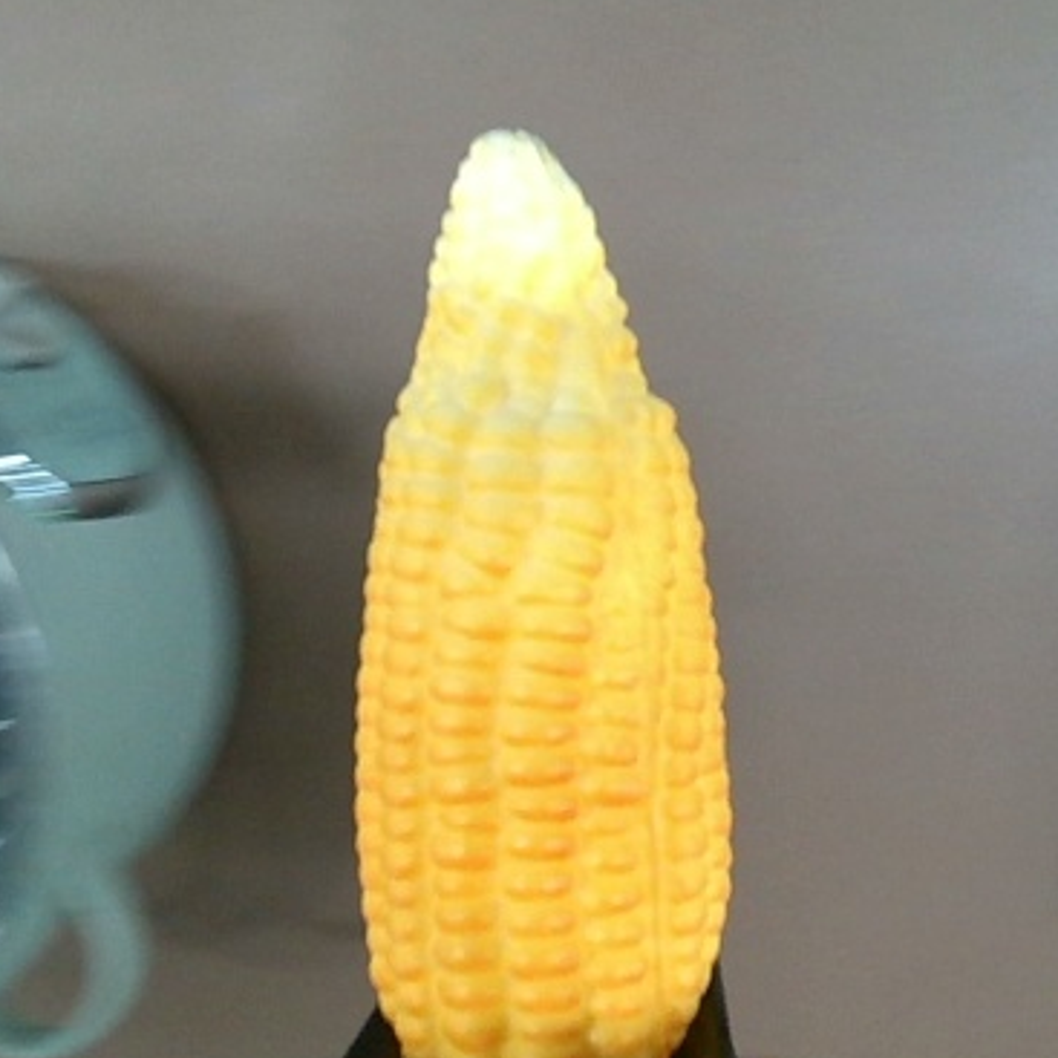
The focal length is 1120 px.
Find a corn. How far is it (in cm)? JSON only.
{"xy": [540, 687], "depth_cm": 11.6}
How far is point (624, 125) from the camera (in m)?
0.358
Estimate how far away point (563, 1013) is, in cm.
12.1
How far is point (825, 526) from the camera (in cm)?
38.3
